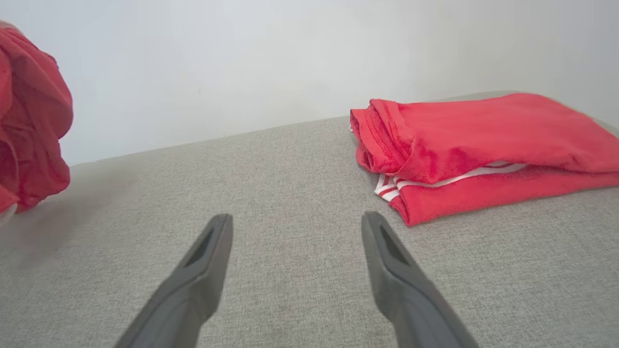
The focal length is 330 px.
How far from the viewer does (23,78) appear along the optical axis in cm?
24.0

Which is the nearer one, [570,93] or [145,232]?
[145,232]

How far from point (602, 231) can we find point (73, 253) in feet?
1.26

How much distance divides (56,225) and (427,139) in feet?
1.10

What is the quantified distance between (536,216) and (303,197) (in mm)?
169

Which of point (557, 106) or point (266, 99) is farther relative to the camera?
point (266, 99)

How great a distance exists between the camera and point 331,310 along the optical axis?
177 millimetres

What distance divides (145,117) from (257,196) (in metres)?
0.42

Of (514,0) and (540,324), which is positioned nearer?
(540,324)

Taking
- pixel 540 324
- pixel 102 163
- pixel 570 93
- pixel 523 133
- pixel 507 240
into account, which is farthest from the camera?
pixel 570 93

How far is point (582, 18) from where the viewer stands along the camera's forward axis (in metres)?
0.55

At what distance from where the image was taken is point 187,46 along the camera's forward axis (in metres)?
0.55

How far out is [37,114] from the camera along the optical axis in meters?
0.26

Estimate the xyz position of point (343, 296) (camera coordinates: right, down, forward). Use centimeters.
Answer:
(2.0, 7.2, 18.3)

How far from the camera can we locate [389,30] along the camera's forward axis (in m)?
0.55

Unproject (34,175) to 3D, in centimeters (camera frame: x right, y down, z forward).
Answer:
(-24.3, 0.1, 28.1)

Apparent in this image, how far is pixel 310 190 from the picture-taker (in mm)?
277

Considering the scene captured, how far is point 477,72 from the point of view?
58.5 cm

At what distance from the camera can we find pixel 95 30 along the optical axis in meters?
0.53

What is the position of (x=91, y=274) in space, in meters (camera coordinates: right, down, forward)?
(-0.160, 0.073, 0.226)

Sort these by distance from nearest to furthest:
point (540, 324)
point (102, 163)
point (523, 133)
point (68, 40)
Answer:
point (540, 324), point (523, 133), point (102, 163), point (68, 40)

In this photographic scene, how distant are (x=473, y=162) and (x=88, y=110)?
629 millimetres

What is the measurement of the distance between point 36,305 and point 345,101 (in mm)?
516
